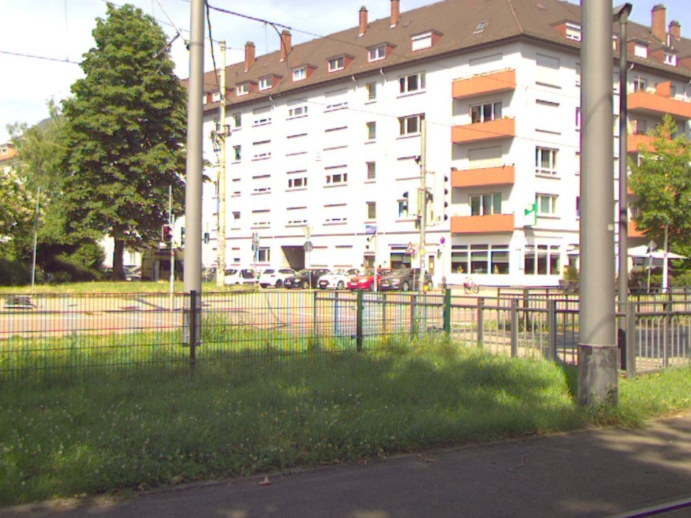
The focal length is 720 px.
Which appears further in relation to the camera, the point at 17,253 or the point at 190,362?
the point at 17,253

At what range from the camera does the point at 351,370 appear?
886 cm

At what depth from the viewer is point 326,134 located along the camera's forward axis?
57.4 meters

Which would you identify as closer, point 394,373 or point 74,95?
point 394,373

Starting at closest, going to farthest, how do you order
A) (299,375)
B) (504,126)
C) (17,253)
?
(299,375)
(17,253)
(504,126)

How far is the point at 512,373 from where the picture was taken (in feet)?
28.5

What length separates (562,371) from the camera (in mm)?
8768

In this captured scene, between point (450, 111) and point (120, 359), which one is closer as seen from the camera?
point (120, 359)

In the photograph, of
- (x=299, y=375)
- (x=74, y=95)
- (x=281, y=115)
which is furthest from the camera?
(x=281, y=115)

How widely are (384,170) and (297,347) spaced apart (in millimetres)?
43299

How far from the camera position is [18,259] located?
36.4 metres

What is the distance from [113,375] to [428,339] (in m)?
4.90

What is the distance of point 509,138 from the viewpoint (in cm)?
4726

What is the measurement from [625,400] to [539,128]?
43.3 meters

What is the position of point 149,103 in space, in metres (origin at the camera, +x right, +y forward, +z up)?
(-11.20, 40.20, 8.57)

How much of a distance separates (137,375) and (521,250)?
42076mm

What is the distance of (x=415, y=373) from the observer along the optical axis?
8.76m

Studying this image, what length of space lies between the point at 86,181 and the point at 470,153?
81.2 ft

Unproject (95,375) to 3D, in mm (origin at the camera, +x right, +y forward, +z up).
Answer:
(-2833, 7933, -1268)

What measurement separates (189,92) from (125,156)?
2870 cm

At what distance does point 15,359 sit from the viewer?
885 centimetres

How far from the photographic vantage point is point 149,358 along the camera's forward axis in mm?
8952

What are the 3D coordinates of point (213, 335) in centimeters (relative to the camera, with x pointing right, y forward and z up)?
(-241, 1299, -134)
